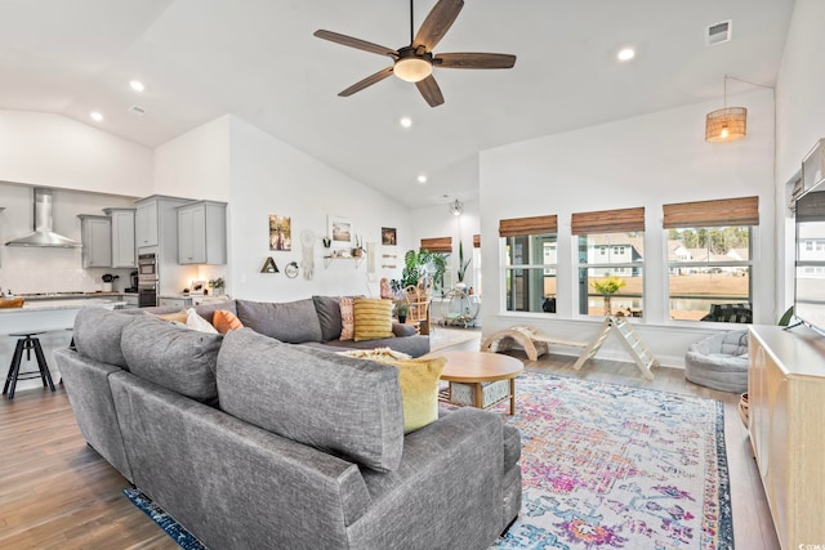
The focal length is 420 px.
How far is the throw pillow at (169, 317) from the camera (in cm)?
326.2
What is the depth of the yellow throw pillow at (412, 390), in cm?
152.9
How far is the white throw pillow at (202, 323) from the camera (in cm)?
313.8
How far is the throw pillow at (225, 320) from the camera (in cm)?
347.1
